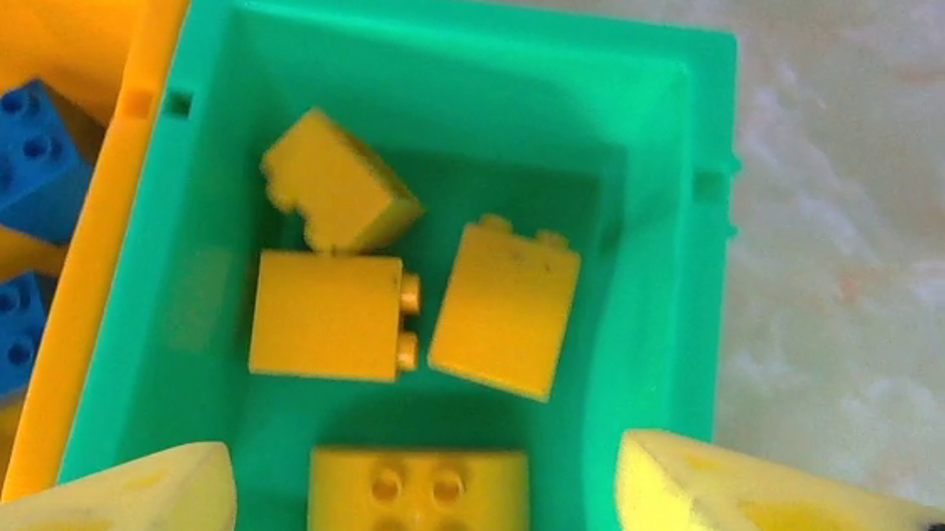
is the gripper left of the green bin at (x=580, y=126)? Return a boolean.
true
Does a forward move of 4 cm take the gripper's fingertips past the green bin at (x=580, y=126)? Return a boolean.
false
